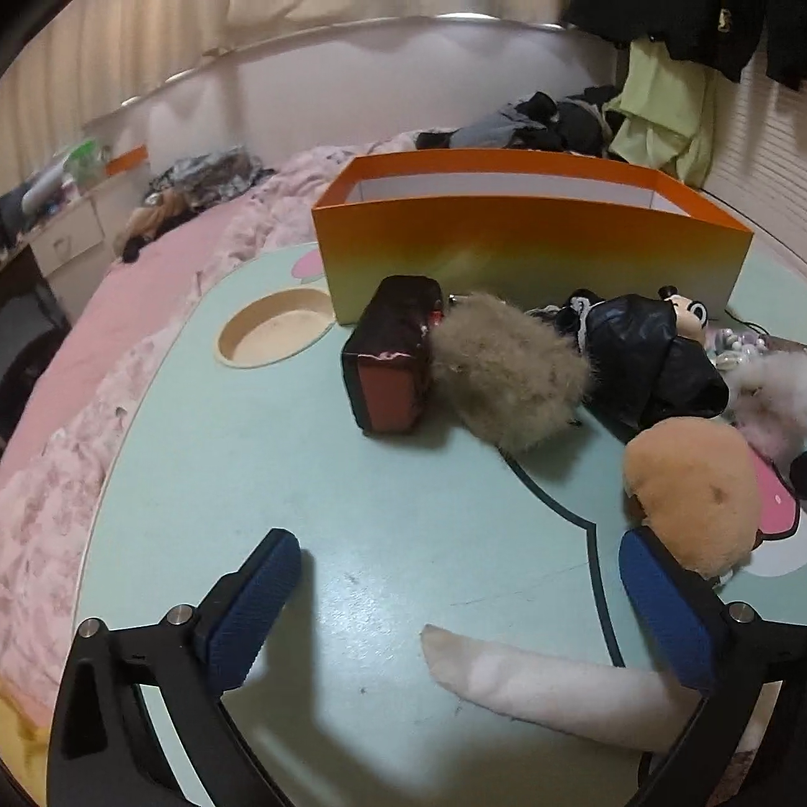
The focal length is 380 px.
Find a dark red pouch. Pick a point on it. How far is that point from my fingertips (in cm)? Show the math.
Where the fingertips would meet: pixel (458, 522), depth ≈ 13.1 cm
Dark red pouch: pixel (392, 355), depth ≈ 11.5 cm
Ahead = object depth - fingertip depth = 11.5 - 13.1 = -1.6 cm
Right of the fingertips ≈ -2.0 cm
Down from the fingertips ≈ -5.5 cm
Distance = √(ahead² + right² + down²) = √((-1.6)² + (-2.0)² + (-5.5)²) = 6.1 cm
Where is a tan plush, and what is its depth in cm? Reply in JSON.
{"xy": [696, 490], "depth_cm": 9.1}
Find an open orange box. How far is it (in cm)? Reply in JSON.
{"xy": [527, 243], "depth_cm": 16.2}
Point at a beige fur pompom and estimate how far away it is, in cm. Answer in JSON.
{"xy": [509, 378], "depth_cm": 11.3}
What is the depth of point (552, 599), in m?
0.10
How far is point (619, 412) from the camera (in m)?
0.13
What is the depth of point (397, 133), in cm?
107.0
